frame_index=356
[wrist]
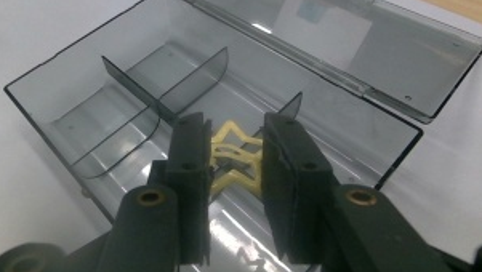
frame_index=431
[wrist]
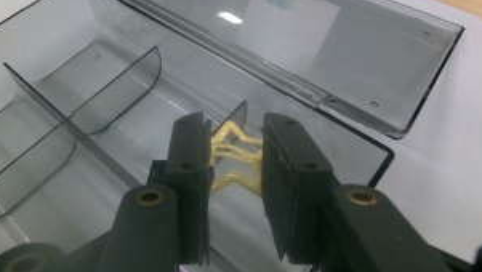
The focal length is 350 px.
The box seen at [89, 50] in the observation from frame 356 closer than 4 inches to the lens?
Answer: No
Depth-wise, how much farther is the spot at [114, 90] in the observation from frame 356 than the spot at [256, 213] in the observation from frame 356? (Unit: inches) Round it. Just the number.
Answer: 2
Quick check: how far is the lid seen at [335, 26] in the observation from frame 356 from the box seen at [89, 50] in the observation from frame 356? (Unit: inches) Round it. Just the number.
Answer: 7
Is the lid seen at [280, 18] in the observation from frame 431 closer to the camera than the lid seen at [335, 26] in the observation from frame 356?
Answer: Yes
